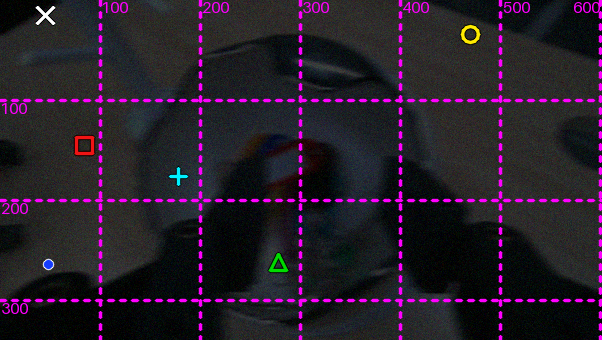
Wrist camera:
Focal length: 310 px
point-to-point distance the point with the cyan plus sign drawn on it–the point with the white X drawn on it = 36.7 centimetres
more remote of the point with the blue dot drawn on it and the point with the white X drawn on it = the point with the white X drawn on it
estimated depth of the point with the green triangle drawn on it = 17.6 centimetres
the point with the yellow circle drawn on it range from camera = 28.5 centimetres
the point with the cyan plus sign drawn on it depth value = 16.3 centimetres
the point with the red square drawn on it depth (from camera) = 26.3 centimetres
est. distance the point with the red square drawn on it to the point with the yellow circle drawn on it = 36.0 centimetres
